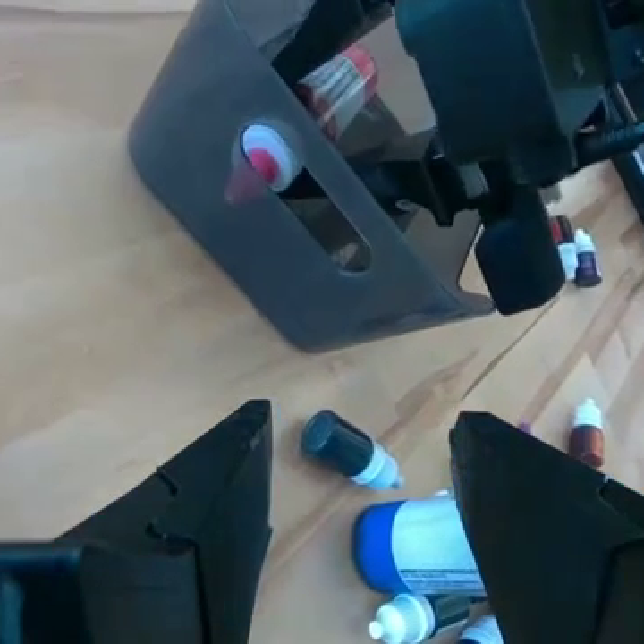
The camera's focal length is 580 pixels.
Does the small dark-capped bottle located at (346, 446) have a width below 0.34 inches? Reply YES or NO. Answer: NO
To bring the pink-tipped bottle located at (262, 160) to the larger white-and-blue bottle located at (426, 548), should the robot move it toward the left or the right side of the image? Answer: right
What should the robot do to move the larger white-and-blue bottle located at (426, 548) to where the small dark-capped bottle located at (346, 446) is? Give the distances along the camera's left/right, up/down and forward/back. Give it in inches. Answer: left 1.1, up 1.3, forward 0.8
